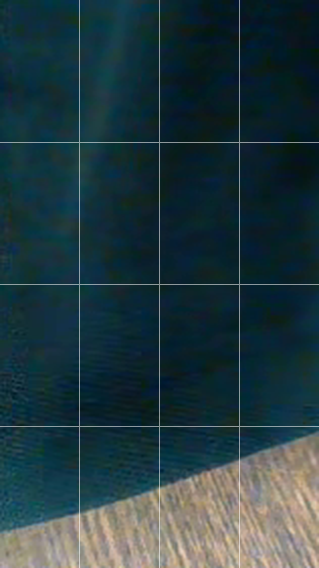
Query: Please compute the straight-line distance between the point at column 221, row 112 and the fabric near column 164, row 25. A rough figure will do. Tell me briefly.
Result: Just about 0.03 m.
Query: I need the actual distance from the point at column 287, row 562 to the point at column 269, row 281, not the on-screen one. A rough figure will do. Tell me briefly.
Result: Best guess: 0.05 m.
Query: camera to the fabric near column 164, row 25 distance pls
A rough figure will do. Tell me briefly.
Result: Around 0.15 m.
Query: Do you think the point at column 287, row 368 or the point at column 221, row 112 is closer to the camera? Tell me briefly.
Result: Looks like the point at column 287, row 368.
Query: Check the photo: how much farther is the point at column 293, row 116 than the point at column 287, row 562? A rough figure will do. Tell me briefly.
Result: The point at column 293, row 116 is farther by 0.03 m.
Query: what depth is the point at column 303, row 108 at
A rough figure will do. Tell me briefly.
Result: The depth is 0.14 m.
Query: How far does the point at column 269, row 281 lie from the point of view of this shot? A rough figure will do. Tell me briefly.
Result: Its depth is about 0.13 m.
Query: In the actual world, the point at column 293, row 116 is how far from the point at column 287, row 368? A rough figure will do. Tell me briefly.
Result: approx 0.05 m
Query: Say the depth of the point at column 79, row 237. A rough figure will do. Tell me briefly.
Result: 0.14 m, roughly.
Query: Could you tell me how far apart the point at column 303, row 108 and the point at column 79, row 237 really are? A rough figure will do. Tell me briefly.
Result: It comes to 0.05 m.
